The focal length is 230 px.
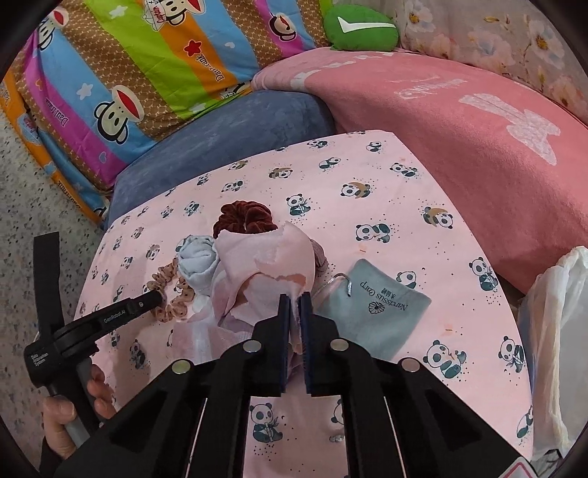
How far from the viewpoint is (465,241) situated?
0.582 ft

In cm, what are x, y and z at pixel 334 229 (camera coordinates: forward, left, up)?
(22.8, -3.9, 1.8)

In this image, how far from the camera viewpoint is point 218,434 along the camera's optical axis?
0.040 meters

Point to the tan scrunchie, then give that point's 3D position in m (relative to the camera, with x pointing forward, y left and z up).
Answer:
(172,294), at (0.234, 0.144, -0.055)

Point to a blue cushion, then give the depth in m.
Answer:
(228, 136), 0.521 m

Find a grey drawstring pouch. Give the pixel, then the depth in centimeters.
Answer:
(375, 305), 16.9 centimeters

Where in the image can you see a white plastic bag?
(559, 331)

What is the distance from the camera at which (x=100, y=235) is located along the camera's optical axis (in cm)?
61.2

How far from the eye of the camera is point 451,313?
0.147 meters

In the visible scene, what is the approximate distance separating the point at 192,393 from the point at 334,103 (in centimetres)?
60.9

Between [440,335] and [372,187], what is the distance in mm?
178

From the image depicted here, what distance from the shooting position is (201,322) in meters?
0.178

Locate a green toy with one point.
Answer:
[359,28]

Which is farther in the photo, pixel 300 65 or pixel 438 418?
pixel 300 65

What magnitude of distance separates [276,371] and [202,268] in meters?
0.142

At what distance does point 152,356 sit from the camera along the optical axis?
19.3 cm

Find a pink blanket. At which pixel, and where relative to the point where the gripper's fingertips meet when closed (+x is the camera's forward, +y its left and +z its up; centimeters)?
(460, 117), offset (11.1, -25.4, 23.7)

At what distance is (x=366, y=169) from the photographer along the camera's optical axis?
271 millimetres

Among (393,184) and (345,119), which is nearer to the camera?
(393,184)

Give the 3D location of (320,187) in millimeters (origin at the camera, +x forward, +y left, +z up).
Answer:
(271, -31, 73)

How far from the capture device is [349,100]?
0.430 m

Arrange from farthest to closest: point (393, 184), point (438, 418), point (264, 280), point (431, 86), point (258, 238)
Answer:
point (431, 86) > point (393, 184) > point (258, 238) > point (264, 280) > point (438, 418)

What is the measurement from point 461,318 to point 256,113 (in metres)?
0.656
